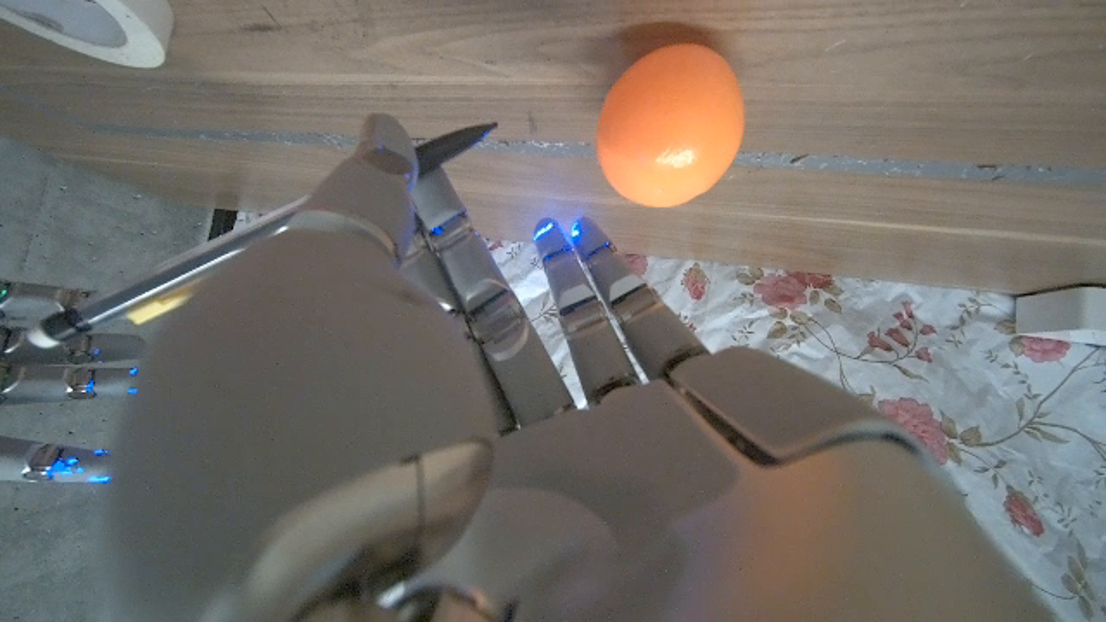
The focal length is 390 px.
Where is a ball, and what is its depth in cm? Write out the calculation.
Position in the image: (671, 123)
Endpoints: (598, 124), (743, 124)
Size in the image = 743 - 598 = 145 px
Real size ~ 7.2 cm
Distance = focal length * real size / size in the image = 390 * 7.2 / 145 = 19.4 cm
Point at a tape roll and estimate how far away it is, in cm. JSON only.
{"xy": [87, 26], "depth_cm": 24.5}
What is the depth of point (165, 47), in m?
0.243
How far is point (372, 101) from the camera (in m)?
0.301
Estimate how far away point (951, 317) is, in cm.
48.2
